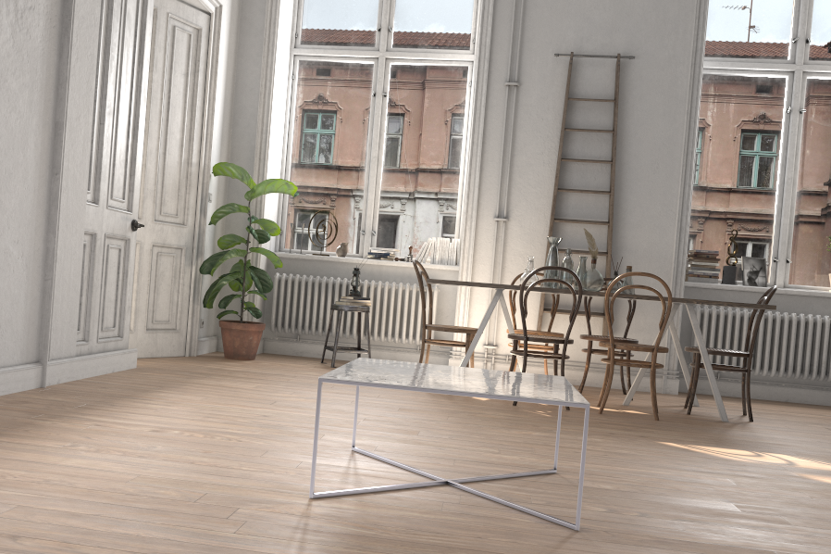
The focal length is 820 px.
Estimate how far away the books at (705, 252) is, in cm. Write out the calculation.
Edges: (688, 252), (719, 252)
Real size ≈ 26.7 cm
Size in the image = 719 − 688 = 31 px
Distance = focal length × real size / size in the image = 820 × 26.7 / 31 = 706.3 cm
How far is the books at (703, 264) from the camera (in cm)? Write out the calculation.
Edges: (687, 264), (719, 264)
Real size ≈ 27.2 cm
Size in the image = 719 − 687 = 32 px
Distance = focal length × real size / size in the image = 820 × 27.2 / 32 = 697.0 cm
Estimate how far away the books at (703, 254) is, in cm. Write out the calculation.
Edges: (688, 253), (719, 254)
Real size ≈ 26.4 cm
Size in the image = √((719 − 688)² + (254 − 253)²) = 31 px
Distance = focal length × real size / size in the image = 820 × 26.4 / 31 = 698.3 cm
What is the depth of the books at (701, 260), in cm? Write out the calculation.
Edges: (687, 259), (718, 261)
Real size ≈ 26.6 cm
Size in the image = √((718 − 687)² + (261 − 259)²) = 31 px
Distance = focal length × real size / size in the image = 820 × 26.6 / 31 = 703.6 cm
